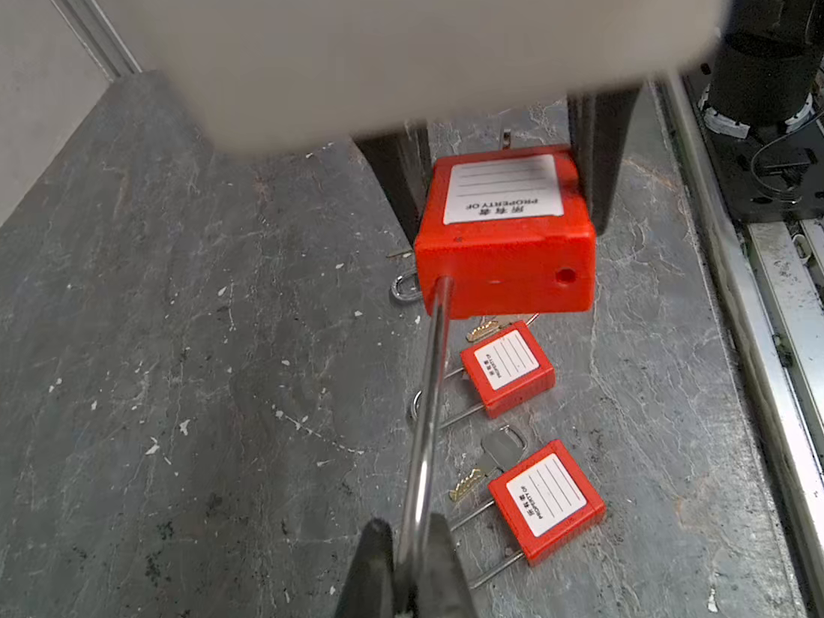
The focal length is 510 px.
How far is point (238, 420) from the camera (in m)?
0.349
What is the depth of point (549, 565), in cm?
25.2
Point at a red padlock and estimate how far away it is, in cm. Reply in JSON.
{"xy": [505, 232], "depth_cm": 11.2}
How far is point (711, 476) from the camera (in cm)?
25.7
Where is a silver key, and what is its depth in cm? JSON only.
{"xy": [505, 445], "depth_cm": 29.1}
